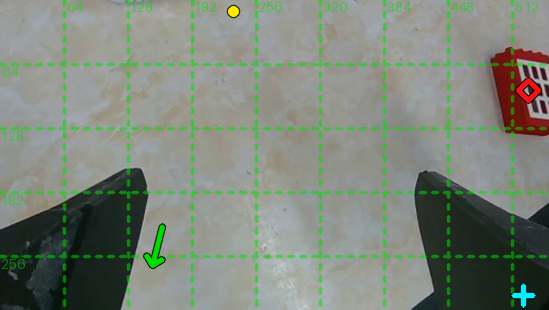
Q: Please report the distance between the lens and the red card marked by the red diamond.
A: About 53.3 cm.
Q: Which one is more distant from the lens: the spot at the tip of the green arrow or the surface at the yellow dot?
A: The surface at the yellow dot.
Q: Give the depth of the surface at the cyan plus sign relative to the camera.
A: About 8.4 cm.
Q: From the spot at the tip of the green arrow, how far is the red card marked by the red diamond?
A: About 44.9 cm.
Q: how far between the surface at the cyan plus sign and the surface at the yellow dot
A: About 41.4 cm.
